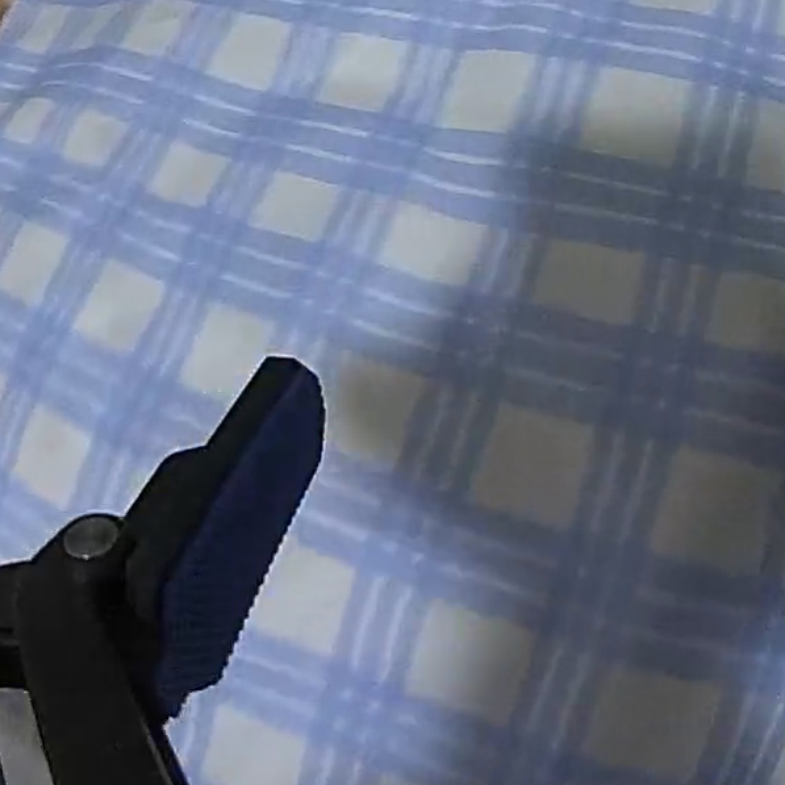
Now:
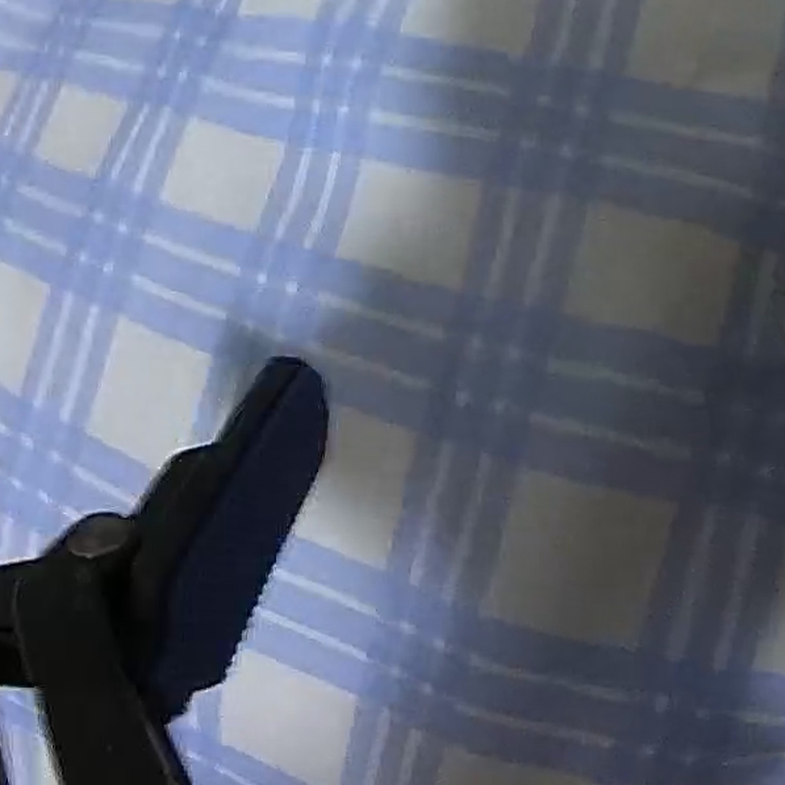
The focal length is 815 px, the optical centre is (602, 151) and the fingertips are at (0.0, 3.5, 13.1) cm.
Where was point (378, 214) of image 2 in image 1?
[565, 275]
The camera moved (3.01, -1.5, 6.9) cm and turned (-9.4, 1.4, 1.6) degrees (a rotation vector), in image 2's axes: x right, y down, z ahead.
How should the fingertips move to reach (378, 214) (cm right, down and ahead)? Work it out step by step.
Same point in image 1: (565, 275)
Lens distortion: small
Corrected for the turn = (565, 275) rotated by (9.4, -1.4, -1.6) degrees = (547, 142)
Shift in x = 547 - 378 = 169 px
Pixels from centre = 547 - 602 = -55 px
Depth = (focal length * move right - pixels from centre * move ahead) / shift = (815 * 3.01 - (-55) * 6.9) / 169 = (2453.15 - (-379.5)) / 169 = 2832.65 / 169 = 16.8 cm
Right of the camera = (x - centre x) * depth / focal length = (378 - 602) * 16.8 / 815 = -4.6 cm
Down from the camera = (y - centre y) * depth / focal length = (214 - 151) * 16.8 / 815 = 1.3 cm
From the fingertips = (right, down, depth) - fingertips = (-4.6, 1.3, 16.8) - (0.0, 3.5, 13.1) = (-4.6, -2.2, 3.7) cm
Would closing now pinch that exact spot? no
